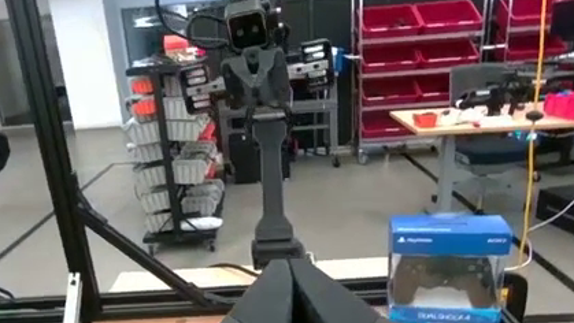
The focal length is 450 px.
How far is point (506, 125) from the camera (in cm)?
220.1
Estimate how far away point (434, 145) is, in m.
4.21
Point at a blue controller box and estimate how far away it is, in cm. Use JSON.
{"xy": [450, 248], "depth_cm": 66.1}
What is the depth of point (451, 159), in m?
2.58
